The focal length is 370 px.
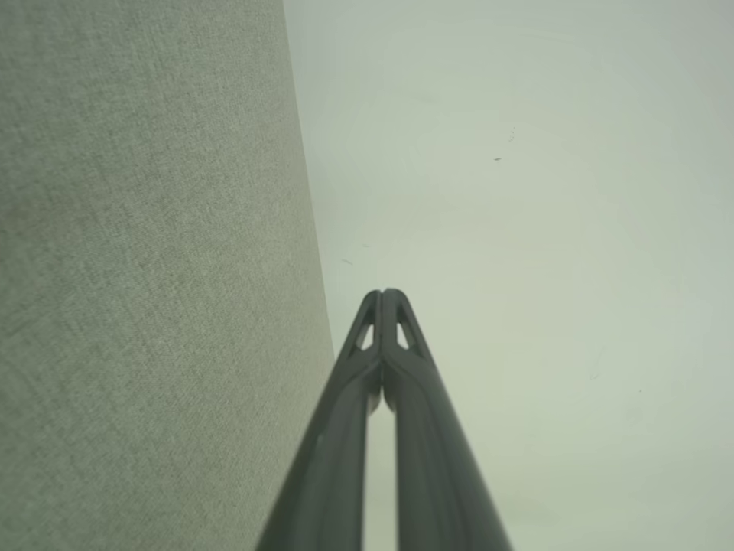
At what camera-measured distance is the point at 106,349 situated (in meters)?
0.154

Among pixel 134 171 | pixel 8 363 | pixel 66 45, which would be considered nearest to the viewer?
pixel 8 363

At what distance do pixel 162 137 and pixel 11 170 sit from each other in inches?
3.05

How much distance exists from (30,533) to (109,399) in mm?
51

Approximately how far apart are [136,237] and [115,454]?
9.6 cm

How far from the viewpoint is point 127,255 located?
166 millimetres

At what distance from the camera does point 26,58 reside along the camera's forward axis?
0.412 feet

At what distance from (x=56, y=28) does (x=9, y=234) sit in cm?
8.0

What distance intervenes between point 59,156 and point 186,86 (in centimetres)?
8.7

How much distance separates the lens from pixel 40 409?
0.417 feet

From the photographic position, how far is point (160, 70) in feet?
0.622

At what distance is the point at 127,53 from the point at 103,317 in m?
0.120

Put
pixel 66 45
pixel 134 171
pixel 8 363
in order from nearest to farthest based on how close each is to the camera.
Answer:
1. pixel 8 363
2. pixel 66 45
3. pixel 134 171

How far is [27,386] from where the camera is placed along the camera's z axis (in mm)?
124

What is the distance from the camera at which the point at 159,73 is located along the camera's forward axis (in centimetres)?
18.8

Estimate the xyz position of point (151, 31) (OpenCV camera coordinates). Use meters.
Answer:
(-0.107, -0.121, 0.186)

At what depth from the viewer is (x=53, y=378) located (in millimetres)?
132

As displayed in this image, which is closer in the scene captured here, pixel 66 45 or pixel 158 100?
pixel 66 45

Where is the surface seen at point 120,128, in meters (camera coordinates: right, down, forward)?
(-0.109, -0.065, 0.165)

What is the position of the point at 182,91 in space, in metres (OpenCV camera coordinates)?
(-0.098, -0.097, 0.199)

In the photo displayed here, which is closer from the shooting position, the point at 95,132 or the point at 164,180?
the point at 95,132

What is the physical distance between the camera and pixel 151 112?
18.4cm

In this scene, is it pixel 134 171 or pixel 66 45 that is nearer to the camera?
pixel 66 45
